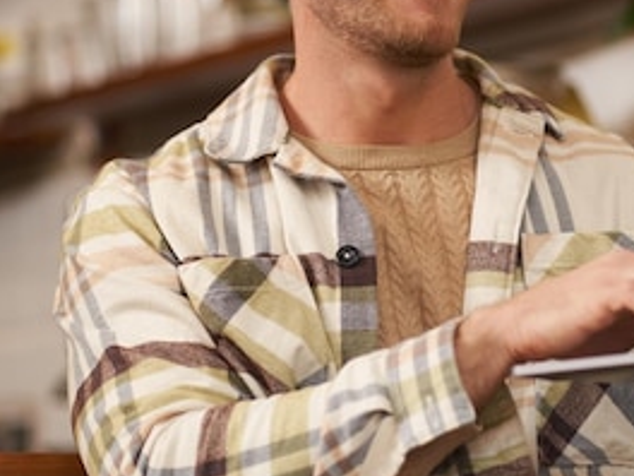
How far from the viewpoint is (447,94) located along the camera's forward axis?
2390 millimetres

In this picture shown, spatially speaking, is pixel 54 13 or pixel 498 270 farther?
pixel 54 13

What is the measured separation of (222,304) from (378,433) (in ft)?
0.89

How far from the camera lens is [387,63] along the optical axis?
2326 millimetres

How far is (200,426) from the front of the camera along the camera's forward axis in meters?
2.02

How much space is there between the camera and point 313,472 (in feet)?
6.46

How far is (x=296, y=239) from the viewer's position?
2.22 m

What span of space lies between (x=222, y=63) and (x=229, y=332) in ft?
6.95

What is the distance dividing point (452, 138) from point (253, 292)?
308 mm

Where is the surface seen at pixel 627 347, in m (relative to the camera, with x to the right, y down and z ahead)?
(0.25, 0.09, 1.95)

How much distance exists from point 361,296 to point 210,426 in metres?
0.25

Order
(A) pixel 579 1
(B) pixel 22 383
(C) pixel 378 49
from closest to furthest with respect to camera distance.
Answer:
(C) pixel 378 49 → (A) pixel 579 1 → (B) pixel 22 383

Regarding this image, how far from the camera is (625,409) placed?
7.34 ft

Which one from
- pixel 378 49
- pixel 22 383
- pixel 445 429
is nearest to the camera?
pixel 445 429

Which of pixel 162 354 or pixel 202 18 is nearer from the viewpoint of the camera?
pixel 162 354

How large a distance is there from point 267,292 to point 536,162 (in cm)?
31

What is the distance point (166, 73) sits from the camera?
4.42 meters

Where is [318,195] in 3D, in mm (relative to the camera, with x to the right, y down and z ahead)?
(1, -39, 2259)

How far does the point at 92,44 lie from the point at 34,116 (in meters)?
0.20

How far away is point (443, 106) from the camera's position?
2.38 meters

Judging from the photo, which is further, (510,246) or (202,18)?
(202,18)

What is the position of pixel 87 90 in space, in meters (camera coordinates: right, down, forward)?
(-0.44, -0.28, 4.69)

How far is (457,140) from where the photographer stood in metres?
2.37
